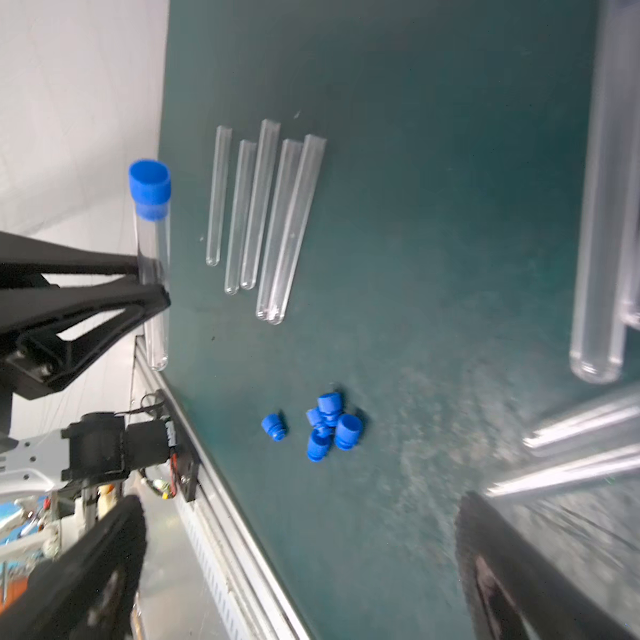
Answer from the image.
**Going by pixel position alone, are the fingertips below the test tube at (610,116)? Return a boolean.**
True

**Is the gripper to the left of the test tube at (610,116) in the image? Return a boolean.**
True

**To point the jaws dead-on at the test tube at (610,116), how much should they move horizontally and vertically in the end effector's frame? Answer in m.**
0.127 right, then 0.089 up

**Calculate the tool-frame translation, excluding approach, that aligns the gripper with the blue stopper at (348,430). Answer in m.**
0.035 right, then 0.087 down

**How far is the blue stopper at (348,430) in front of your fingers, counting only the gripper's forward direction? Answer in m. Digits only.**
0.121

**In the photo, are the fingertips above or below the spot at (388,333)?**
Below

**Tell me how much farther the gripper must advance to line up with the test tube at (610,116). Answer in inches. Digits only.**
4.0

